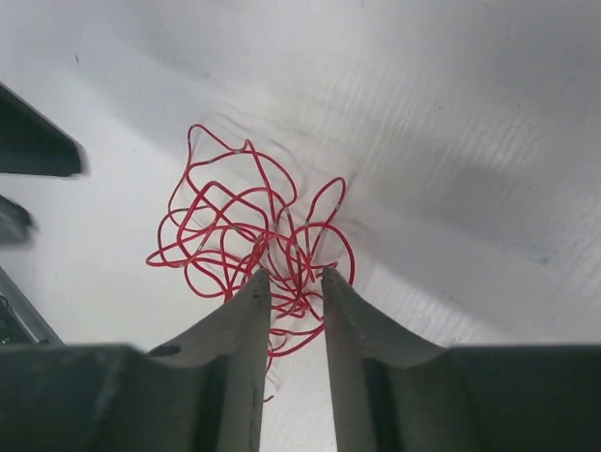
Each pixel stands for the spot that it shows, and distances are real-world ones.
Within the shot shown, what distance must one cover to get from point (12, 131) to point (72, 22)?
0.184m

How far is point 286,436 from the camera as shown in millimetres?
226

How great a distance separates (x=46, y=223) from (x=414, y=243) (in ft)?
1.131

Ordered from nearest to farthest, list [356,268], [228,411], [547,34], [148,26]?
1. [228,411]
2. [547,34]
3. [356,268]
4. [148,26]

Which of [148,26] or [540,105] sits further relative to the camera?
[148,26]

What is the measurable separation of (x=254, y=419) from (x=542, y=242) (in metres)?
0.118

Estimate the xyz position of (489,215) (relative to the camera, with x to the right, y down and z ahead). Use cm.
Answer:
(7.3, -0.4, 14.6)

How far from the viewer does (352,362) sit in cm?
6.8

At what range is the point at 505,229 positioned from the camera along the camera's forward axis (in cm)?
14.3

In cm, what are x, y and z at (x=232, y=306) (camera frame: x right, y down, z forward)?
(-1.9, 2.2, 10.4)

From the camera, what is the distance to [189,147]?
229 millimetres

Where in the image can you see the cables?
(248,235)

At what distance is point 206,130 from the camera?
21.9cm

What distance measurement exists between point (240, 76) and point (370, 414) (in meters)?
0.184

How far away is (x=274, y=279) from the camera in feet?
0.676

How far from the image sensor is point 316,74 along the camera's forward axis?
17.6 centimetres

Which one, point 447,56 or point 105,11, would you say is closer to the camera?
point 447,56

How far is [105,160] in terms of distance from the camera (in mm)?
280
